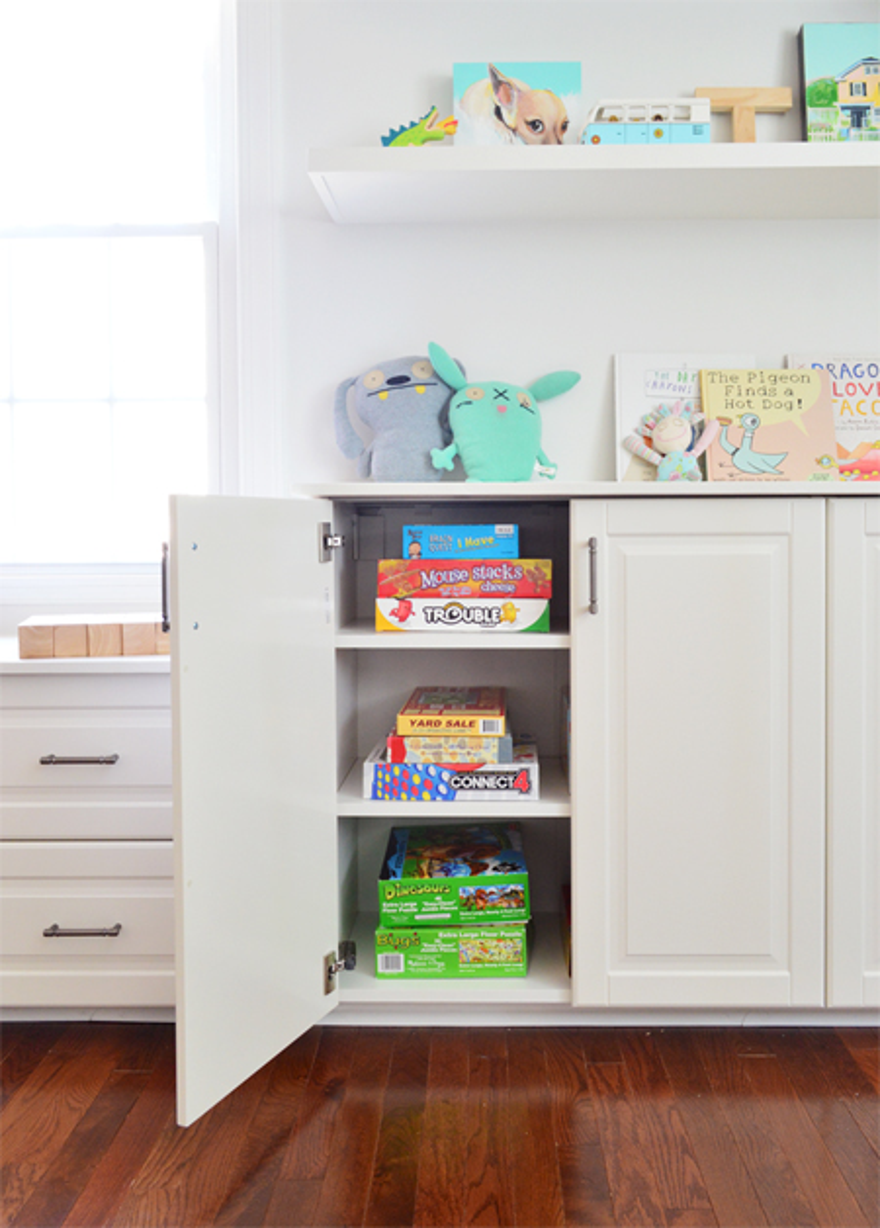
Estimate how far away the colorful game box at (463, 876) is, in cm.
169.7
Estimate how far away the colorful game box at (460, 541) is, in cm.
168.2
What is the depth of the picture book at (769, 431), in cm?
194.2
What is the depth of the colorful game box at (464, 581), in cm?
166.6
